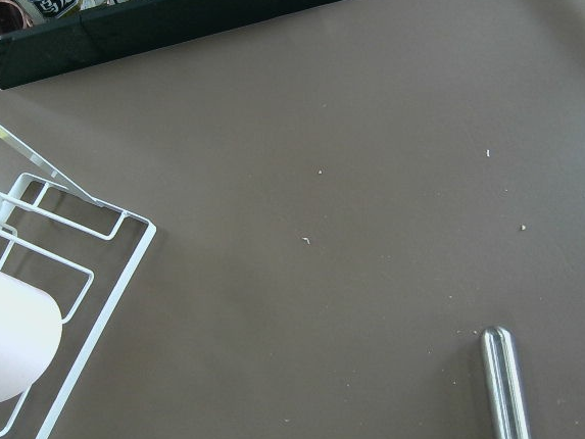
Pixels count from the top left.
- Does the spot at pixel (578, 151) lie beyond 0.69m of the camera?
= no
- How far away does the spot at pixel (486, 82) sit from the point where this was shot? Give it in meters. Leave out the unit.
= 0.433
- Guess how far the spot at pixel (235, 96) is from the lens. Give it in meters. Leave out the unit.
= 0.447
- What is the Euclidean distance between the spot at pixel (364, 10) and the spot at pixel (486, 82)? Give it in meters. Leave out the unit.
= 0.139
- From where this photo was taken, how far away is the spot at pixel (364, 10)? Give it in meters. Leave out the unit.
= 0.470
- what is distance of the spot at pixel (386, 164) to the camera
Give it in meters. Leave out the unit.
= 0.412
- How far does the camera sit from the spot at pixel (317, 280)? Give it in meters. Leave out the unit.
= 0.382
